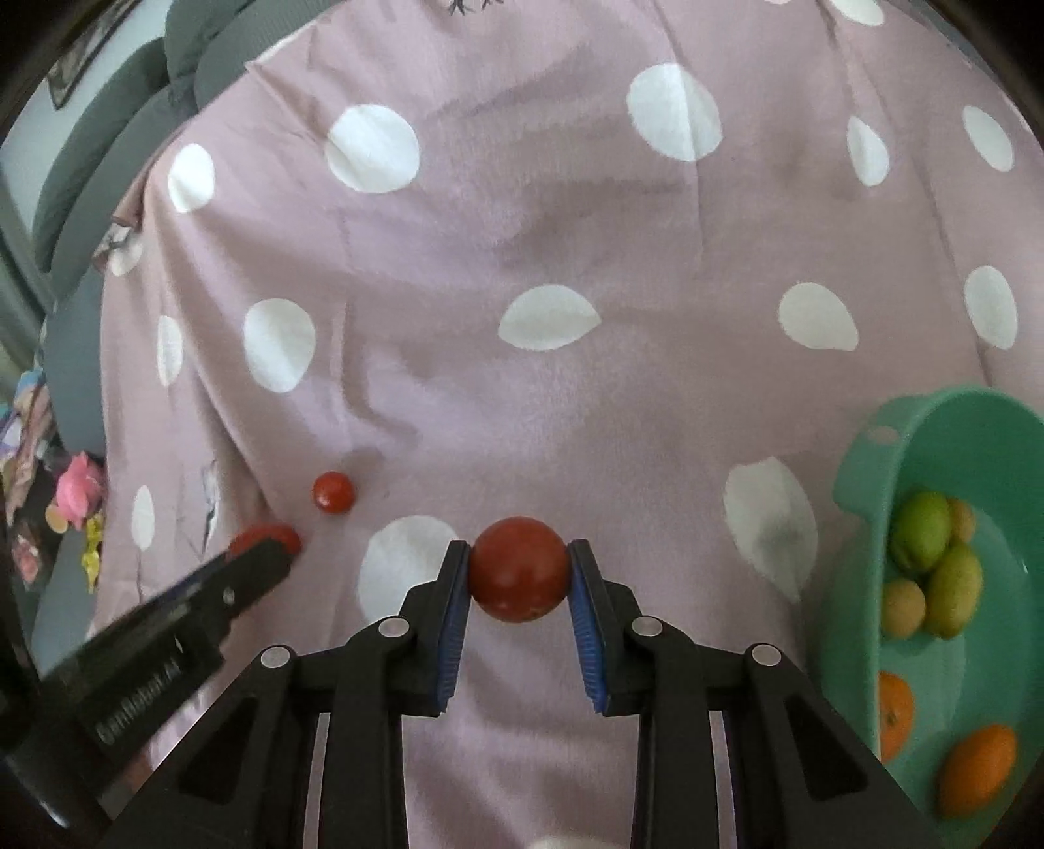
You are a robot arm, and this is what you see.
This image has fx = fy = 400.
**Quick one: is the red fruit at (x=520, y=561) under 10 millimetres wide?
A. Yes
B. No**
B. No

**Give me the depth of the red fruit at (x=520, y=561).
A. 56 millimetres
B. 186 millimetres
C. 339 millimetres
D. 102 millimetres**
D. 102 millimetres

